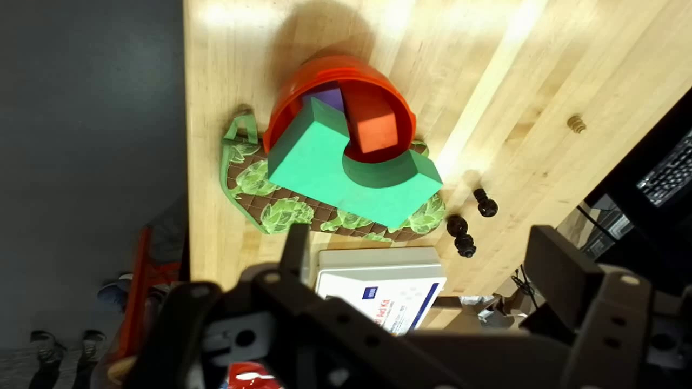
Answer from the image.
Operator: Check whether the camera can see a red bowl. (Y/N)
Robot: Y
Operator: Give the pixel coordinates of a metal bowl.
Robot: I don't see a metal bowl.
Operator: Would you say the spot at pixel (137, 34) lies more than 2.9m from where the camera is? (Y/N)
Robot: N
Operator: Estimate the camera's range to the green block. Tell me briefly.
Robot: Along the camera's viewing axis, the green block is 0.366m out.
